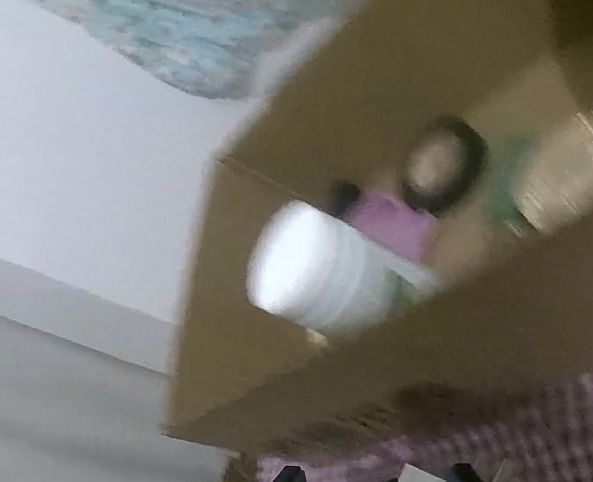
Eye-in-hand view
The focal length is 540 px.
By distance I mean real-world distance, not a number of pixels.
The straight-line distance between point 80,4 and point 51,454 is 95.0 centimeters.
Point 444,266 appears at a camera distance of 31.7 centimeters.
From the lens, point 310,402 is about 23.8 centimeters away.
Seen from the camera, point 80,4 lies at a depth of 102.8 centimeters.
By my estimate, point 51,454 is 102.5 centimeters from the camera.
